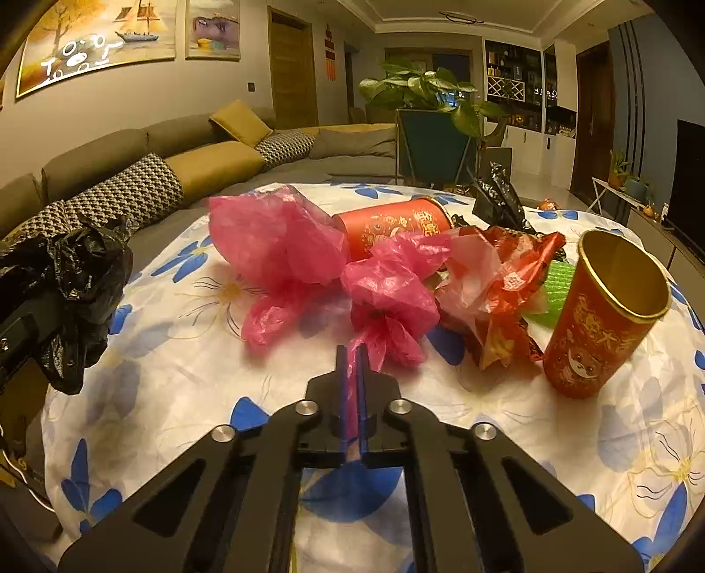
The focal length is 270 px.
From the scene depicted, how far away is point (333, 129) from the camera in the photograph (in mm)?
1950

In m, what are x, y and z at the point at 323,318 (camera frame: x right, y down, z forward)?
(-0.019, 0.020, 0.183)

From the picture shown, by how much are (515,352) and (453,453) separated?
0.088m

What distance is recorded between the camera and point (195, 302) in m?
0.188

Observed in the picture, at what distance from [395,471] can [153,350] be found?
0.170 meters

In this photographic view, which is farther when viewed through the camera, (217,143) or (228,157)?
(217,143)

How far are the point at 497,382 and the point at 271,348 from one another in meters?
0.138

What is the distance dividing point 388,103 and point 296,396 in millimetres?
493

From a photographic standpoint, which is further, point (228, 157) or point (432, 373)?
point (228, 157)

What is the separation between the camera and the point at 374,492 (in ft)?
0.310

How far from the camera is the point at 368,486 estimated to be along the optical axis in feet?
0.318

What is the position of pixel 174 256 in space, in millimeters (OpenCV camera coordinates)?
(-208, -38, 270)

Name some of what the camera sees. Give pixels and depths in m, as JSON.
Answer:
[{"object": "pink plastic bag", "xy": [388, 295], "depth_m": 0.137}]

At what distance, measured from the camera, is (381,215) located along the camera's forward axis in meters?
0.195

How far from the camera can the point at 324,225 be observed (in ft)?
0.527

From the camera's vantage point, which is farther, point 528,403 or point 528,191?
point 528,191

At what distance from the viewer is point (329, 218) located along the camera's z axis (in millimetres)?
175

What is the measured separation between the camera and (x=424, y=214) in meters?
0.198
